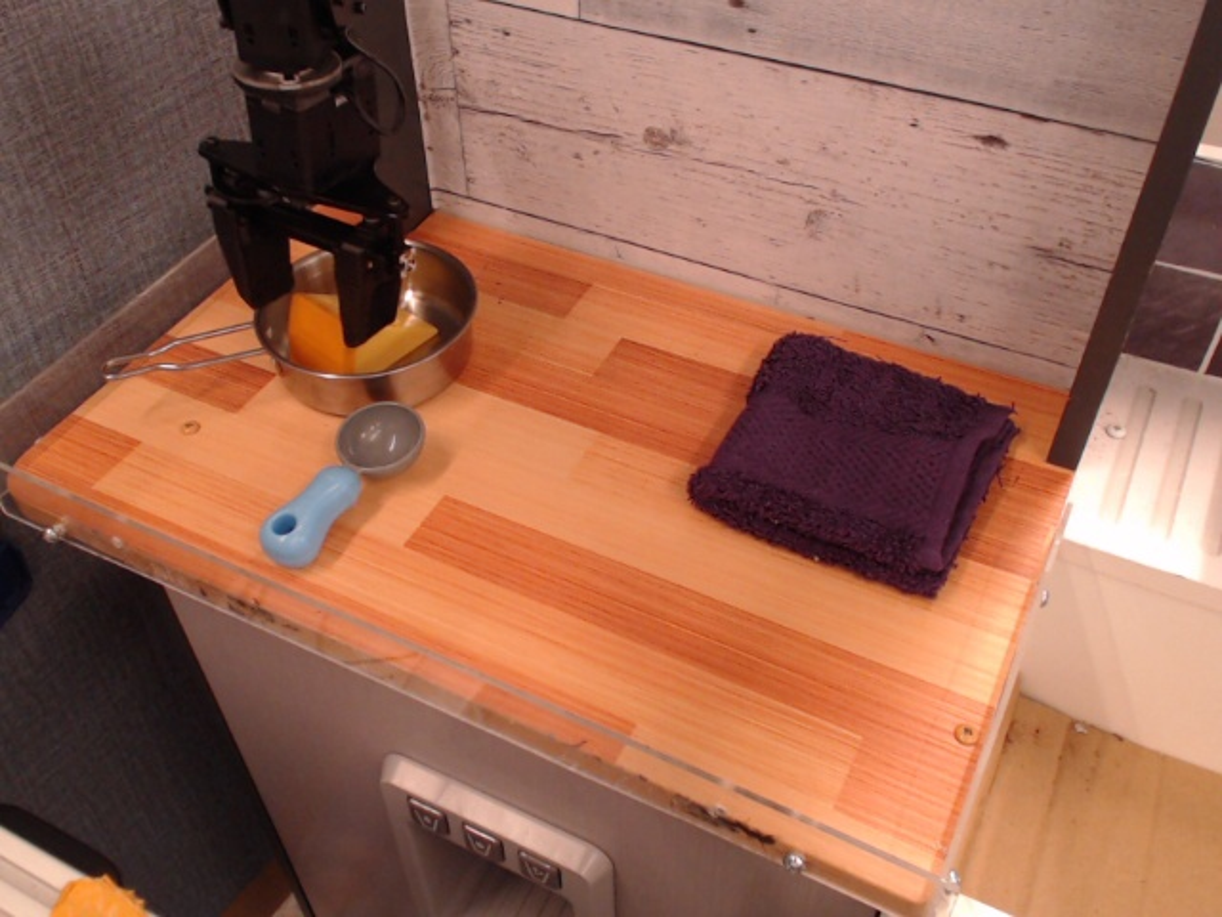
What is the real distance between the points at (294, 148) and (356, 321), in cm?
7.3
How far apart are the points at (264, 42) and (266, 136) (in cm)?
3.8
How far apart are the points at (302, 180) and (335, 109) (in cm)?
3.0
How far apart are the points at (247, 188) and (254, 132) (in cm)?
4.1
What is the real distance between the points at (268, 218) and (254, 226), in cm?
1.2
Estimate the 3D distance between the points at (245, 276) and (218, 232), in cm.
2.1
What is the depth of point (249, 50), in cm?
42.3
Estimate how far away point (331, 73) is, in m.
0.432
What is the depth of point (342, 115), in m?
0.453
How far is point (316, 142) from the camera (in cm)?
44.5
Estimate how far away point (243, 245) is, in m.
0.488
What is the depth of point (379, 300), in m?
0.490
